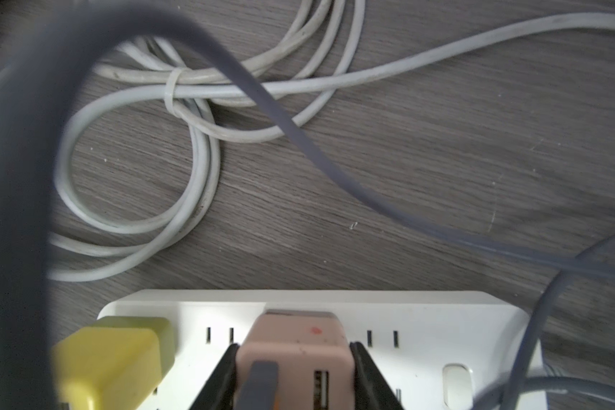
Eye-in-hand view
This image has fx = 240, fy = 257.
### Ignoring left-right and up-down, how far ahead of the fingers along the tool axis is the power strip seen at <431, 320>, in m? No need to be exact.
0.02

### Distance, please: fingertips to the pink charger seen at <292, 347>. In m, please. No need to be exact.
0.02

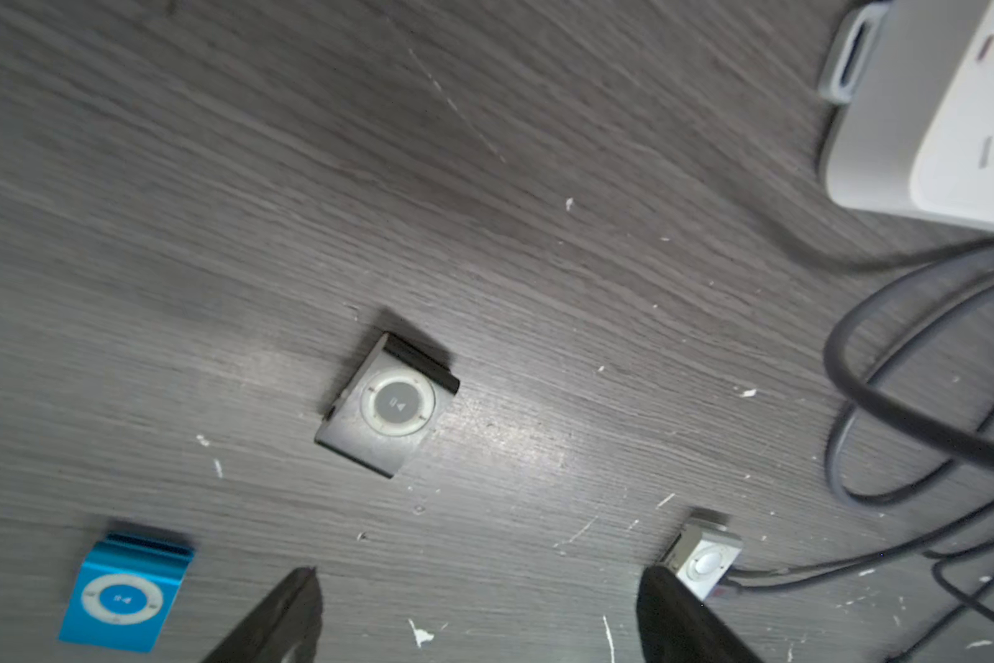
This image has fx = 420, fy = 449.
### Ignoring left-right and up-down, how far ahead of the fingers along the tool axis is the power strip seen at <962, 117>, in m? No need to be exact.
0.06

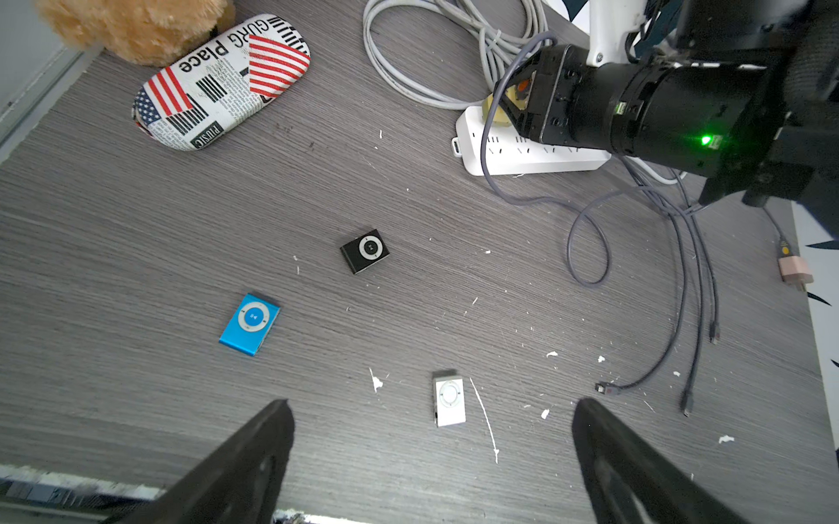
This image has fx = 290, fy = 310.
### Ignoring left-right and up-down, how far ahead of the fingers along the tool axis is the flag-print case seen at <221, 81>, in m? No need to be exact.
0.22

